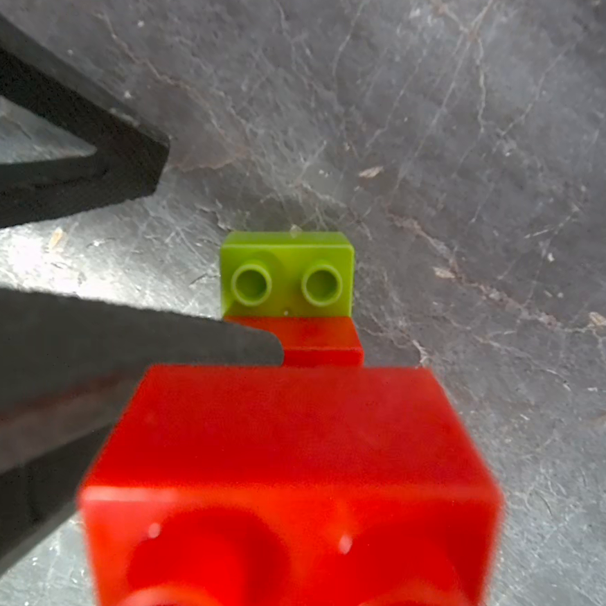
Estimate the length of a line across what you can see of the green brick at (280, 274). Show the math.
True size ≈ 3.1 cm
Opposite edges: (220, 274), (352, 274)
Size in pixels = 352 − 220 = 132 px
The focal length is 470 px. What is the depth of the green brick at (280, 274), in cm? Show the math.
Depth = focal length × true size ÷ size in pixels = 470 × 3.1 ÷ 132 = 11.0 cm
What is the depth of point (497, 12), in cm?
11.2
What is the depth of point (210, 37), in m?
0.114
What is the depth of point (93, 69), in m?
0.116
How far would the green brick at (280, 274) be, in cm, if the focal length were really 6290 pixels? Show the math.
Depth = focal length × true size ÷ size in pixels = 6290 × 3.1 ÷ 132 = 147.7 cm
